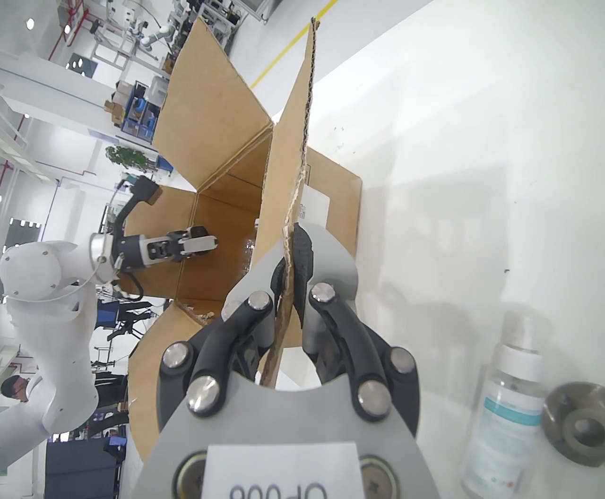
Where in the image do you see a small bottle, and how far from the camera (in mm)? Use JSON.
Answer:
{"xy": [508, 406], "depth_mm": 142}

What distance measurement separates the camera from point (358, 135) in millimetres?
358

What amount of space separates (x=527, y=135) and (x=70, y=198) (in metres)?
7.903

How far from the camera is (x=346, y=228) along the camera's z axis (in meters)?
0.289

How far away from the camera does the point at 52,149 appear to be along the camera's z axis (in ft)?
17.094

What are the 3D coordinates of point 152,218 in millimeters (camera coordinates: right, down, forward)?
(-260, -43, 415)

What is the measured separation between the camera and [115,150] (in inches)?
220.50

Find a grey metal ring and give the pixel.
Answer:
(579,419)

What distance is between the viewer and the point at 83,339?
36.8cm

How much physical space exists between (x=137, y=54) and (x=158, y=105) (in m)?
1.126

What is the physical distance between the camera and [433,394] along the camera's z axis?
21.0 cm

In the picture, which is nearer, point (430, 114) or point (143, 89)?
point (430, 114)

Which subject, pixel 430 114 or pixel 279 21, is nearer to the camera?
pixel 430 114

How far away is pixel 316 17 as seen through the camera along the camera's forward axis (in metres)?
1.807

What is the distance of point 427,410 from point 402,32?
50.0 cm

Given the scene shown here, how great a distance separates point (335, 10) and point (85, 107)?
592.9cm

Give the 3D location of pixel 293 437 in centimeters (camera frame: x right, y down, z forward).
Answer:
(0.0, 4.8, 5.4)

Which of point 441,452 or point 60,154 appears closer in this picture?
point 441,452

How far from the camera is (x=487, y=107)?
217 millimetres
